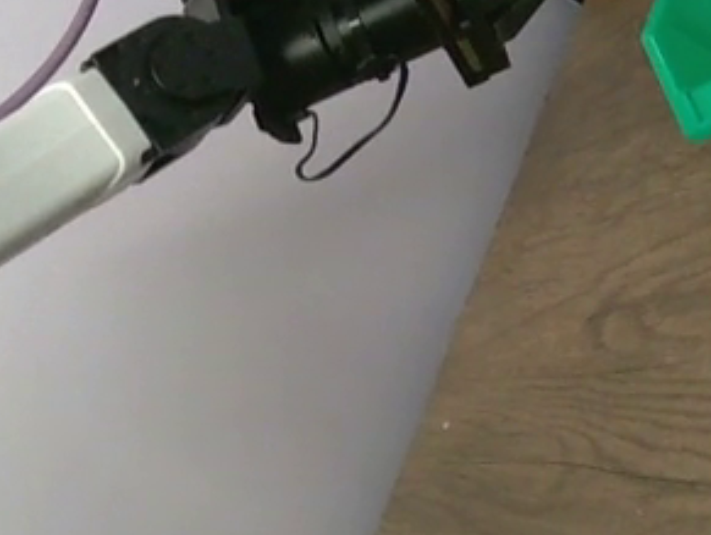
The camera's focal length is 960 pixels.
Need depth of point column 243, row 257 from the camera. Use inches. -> Roughly 31.8 inches from the viewpoint.
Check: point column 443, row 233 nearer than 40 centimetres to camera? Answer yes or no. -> No
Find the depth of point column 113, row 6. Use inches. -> Around 31.4 inches.
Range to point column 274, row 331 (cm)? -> Approximately 80.9 centimetres.
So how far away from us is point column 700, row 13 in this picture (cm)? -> 54.4 centimetres.
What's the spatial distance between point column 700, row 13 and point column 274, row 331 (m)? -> 0.425 metres or so.
